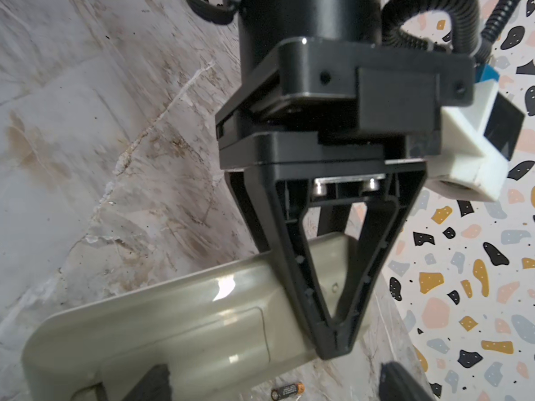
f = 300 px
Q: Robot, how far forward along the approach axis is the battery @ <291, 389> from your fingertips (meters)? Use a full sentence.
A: Along where the gripper points, the separation between its tips and the battery @ <291, 389> is 0.135 meters.
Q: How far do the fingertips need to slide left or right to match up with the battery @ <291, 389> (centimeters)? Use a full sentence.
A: Compared with the fingertips, the battery @ <291, 389> sits off to the side by 1.7 centimeters right.
